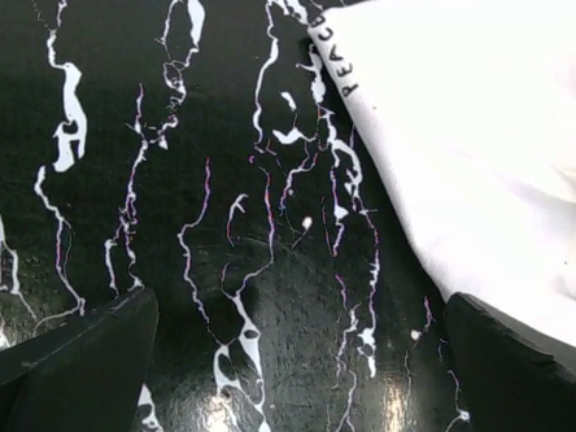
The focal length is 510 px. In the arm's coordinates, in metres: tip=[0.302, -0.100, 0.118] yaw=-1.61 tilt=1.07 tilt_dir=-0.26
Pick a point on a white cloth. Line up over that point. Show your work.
White cloth: at (498, 90)
Spot straight below the gripper: (221, 310)
Error right in the image ≈ 0.152 m
Error up in the image ≈ 0.131 m
Image right, in the arm's axes = (cos(yaw), sin(yaw)) = (cos(-1.61), sin(-1.61)) = (-0.039, -0.999)
Image up, in the arm's axes = (-sin(yaw), cos(yaw)) = (0.999, -0.039)
Move = error right × image right + error up × image up = 0.152 × (-0.039, -0.999) + 0.131 × (0.999, -0.039) = (0.125, -0.157) m
New position = tip + move = (0.302, -0.100) + (0.125, -0.157) = (0.427, -0.257) m
Length of the move = √(0.125² + (-0.157)²) = 0.201 m
Lined up already (within 0.02 m)? 0.201 ≥ 0.02, so no
